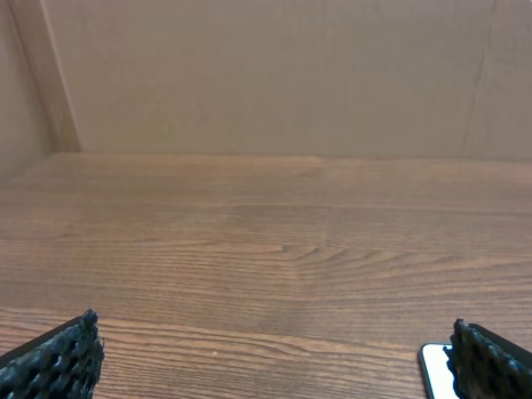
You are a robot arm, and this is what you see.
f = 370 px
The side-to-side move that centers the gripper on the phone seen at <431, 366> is 11.1 centimetres right.
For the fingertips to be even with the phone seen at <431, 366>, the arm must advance 11.9 centimetres.
